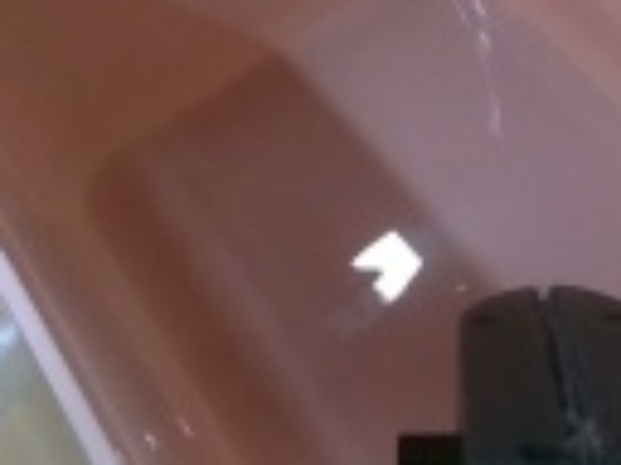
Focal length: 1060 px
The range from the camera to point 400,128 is 31 centimetres.
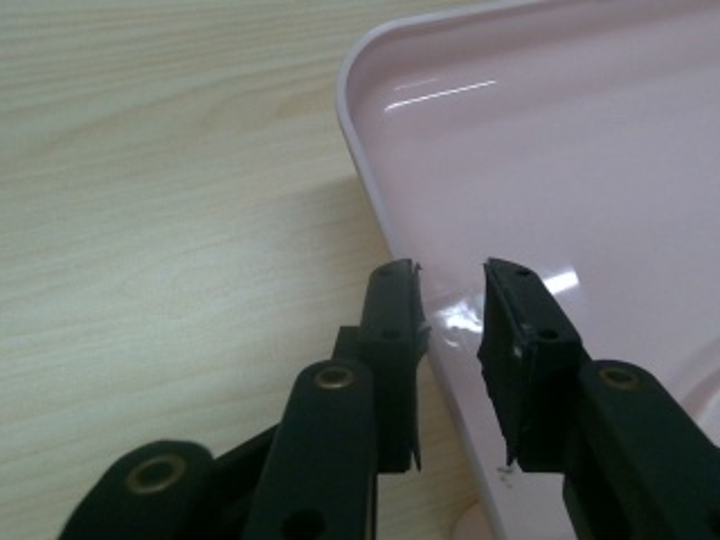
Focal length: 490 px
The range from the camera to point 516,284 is 9 centimetres.
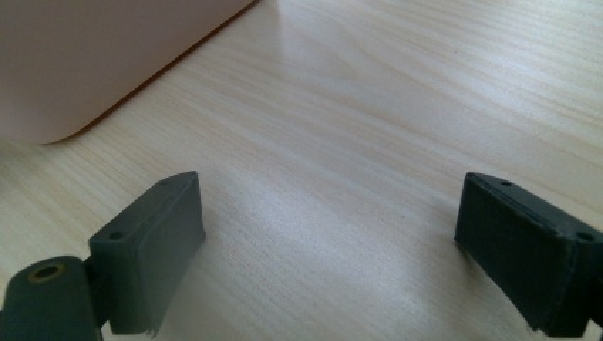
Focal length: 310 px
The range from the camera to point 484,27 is 15 centimetres.
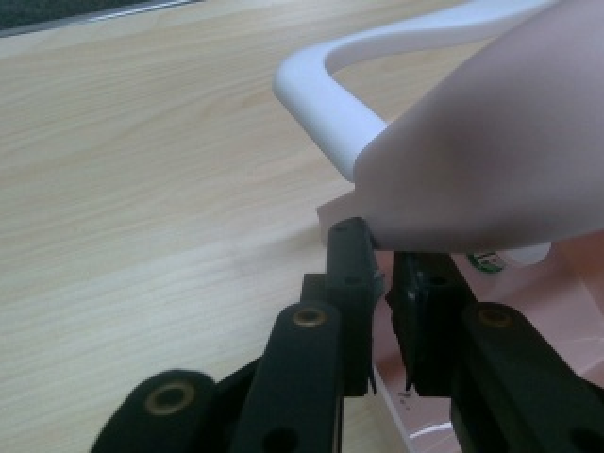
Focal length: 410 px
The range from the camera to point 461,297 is 8 centimetres.
